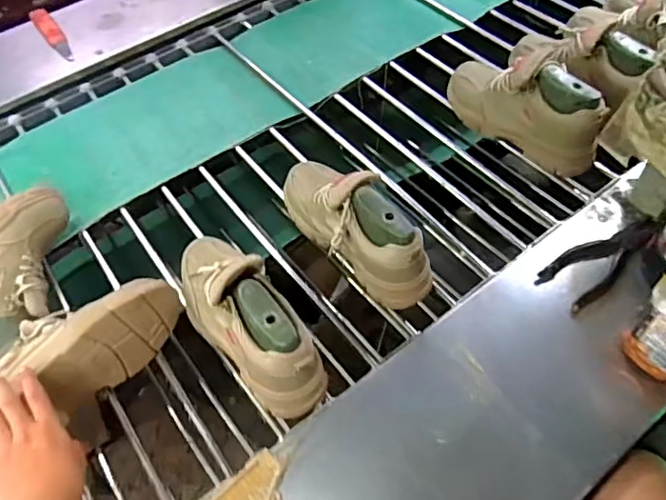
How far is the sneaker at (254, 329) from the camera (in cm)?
65.7
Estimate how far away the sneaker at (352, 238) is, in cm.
73.6
